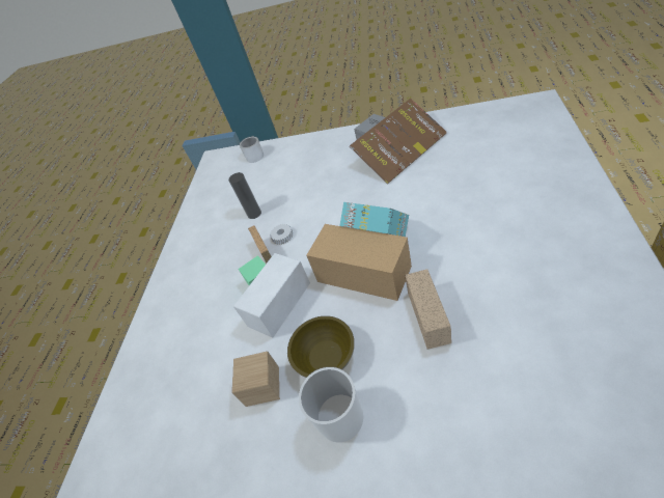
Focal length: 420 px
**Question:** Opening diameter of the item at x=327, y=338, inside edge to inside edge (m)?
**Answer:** 0.072 m

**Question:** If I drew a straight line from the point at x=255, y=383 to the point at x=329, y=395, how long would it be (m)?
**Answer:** 0.082 m

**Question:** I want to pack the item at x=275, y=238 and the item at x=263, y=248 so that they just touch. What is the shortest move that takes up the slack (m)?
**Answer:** 0.013 m

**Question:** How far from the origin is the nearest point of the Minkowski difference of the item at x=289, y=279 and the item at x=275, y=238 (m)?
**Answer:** 0.063 m

